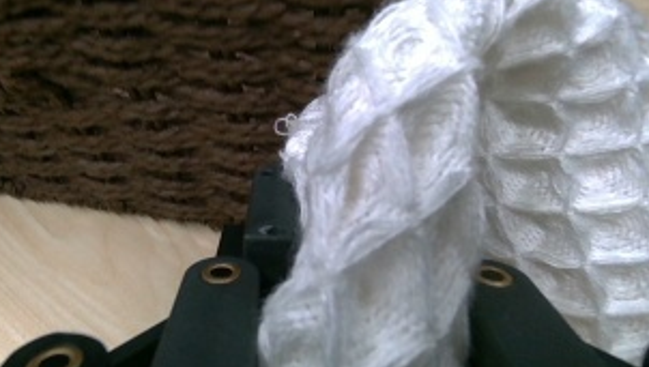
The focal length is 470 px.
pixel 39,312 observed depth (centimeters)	16
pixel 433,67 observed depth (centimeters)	6
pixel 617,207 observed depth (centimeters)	9
